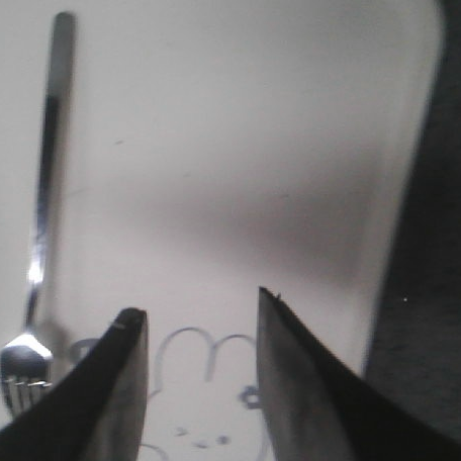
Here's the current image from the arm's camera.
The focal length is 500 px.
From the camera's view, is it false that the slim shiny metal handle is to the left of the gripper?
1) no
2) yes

1

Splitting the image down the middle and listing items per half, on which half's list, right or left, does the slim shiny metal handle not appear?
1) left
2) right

2

